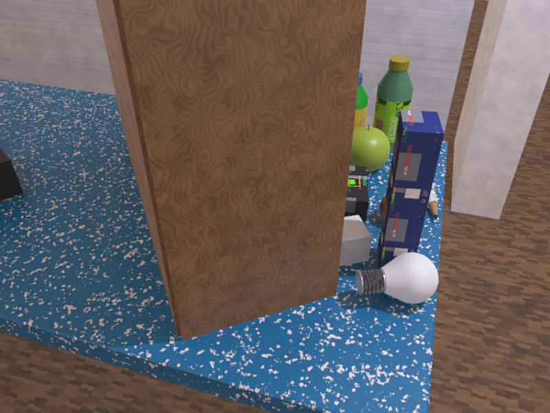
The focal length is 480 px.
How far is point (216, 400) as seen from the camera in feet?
4.049

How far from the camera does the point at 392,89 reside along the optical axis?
0.725m

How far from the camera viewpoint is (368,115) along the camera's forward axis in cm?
114.1

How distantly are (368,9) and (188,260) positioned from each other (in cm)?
78.7

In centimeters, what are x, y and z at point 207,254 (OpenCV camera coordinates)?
(-6.0, 4.3, 43.1)

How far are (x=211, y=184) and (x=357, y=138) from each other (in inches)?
14.19

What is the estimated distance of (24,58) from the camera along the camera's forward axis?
1364 mm

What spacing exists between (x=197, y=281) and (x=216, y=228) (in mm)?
62

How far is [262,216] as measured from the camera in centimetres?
42.9

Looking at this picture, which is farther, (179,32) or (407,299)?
(407,299)

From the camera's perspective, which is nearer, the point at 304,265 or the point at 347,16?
the point at 347,16

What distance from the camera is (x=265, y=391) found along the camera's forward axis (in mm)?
438

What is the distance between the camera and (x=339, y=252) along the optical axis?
1.620ft

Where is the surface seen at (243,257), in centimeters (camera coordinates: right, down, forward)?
(-2.9, 4.7, 44.9)

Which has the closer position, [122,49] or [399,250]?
[122,49]

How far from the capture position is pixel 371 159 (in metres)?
0.695

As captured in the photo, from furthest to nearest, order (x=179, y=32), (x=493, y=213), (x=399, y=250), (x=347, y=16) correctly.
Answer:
(x=493, y=213) > (x=399, y=250) > (x=347, y=16) > (x=179, y=32)

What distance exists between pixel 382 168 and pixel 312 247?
1.016 feet

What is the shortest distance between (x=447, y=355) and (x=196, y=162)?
119.4cm

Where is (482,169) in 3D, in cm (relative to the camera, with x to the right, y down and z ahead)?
(74.5, -13.2, 172.6)

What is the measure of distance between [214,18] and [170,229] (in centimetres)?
17.2

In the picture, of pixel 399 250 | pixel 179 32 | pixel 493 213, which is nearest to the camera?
pixel 179 32

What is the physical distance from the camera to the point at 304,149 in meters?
0.404
